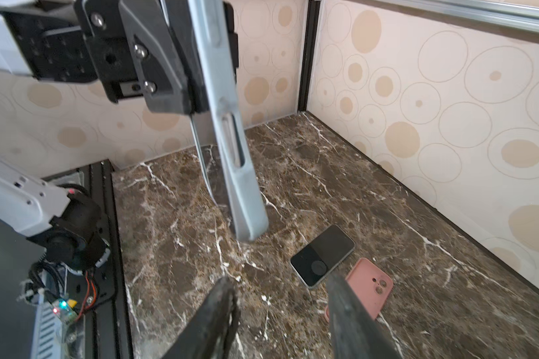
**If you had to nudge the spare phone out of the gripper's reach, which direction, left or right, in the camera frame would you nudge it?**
Right.

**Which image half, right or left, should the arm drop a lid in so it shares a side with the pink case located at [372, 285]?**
Right.

